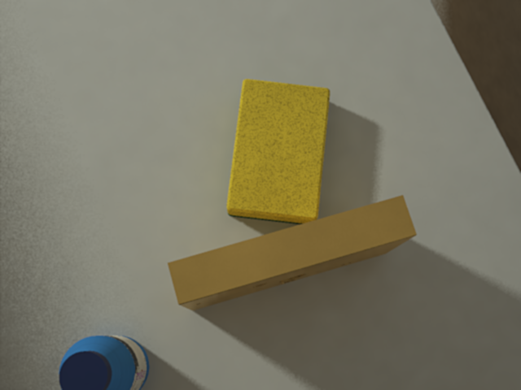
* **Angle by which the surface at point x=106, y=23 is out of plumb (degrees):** 90°
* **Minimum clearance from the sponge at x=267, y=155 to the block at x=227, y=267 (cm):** 1.1 centimeters
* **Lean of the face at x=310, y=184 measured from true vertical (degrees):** 90°
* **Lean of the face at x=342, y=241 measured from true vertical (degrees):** 90°
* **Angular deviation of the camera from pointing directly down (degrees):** 12°
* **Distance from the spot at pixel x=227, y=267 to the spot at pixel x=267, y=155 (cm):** 12.5 centimeters
